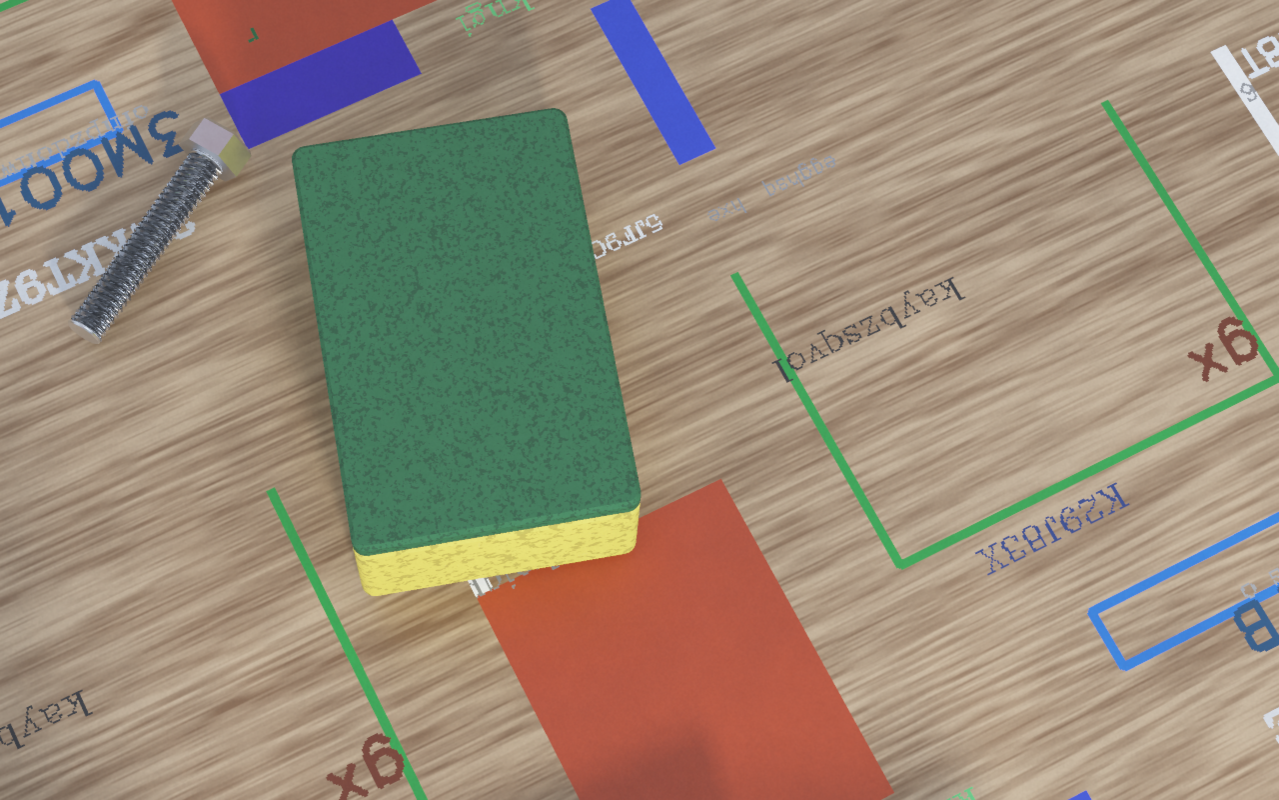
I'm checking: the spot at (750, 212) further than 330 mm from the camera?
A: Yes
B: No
A
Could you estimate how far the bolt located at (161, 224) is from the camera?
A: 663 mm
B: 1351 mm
A
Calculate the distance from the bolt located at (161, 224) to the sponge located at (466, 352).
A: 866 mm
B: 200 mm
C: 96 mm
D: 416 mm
C
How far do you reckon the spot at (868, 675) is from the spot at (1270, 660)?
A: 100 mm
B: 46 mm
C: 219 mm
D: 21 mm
A
